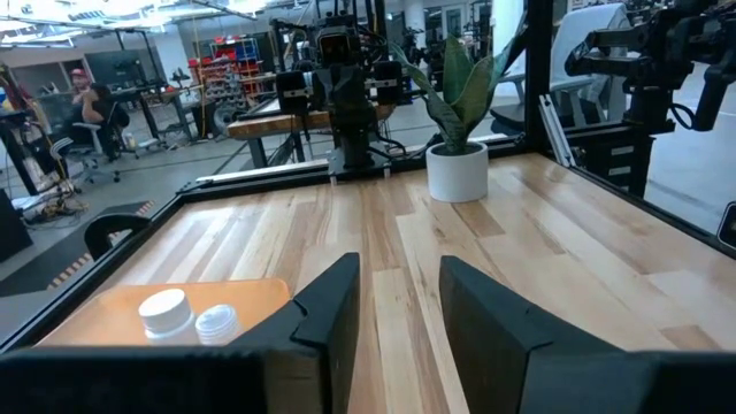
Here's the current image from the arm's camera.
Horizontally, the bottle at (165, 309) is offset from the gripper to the left.
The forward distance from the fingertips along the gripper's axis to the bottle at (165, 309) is seventeen centimetres.
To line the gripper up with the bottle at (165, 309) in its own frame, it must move thirteen centimetres down.
